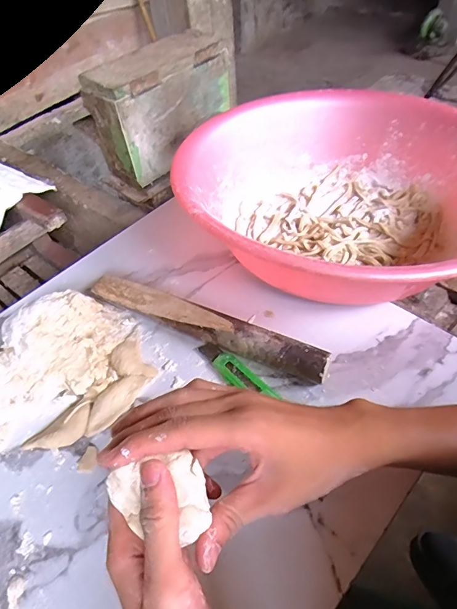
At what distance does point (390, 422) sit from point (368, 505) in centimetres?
10.7

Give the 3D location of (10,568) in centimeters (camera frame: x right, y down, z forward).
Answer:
(-18.4, 22.4, 34.0)

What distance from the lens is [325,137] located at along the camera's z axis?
0.650 meters

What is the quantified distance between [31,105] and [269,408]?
1622 mm

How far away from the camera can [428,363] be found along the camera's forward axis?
0.425m

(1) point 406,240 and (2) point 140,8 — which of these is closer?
(1) point 406,240

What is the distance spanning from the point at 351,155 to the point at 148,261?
37.2 cm

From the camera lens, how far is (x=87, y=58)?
1566 mm

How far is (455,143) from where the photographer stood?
1.821ft

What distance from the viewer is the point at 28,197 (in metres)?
0.950

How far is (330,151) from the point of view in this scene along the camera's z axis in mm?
657

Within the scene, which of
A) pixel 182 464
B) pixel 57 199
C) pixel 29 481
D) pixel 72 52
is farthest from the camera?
pixel 72 52

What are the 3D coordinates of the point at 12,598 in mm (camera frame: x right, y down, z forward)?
(-175, 238, 324)

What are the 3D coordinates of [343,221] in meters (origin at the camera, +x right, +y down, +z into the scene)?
(0.160, -0.116, 0.559)

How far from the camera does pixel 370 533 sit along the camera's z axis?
0.331 m

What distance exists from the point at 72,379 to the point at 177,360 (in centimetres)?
11.5

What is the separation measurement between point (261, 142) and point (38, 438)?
1.667 ft

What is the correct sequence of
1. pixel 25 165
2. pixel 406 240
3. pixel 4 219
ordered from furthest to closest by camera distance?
pixel 25 165 → pixel 4 219 → pixel 406 240

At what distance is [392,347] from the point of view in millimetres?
442

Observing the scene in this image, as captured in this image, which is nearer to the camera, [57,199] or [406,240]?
[406,240]

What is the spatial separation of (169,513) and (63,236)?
1167 mm

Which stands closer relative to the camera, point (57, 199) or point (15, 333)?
point (15, 333)

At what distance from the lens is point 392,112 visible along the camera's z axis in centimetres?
60.4
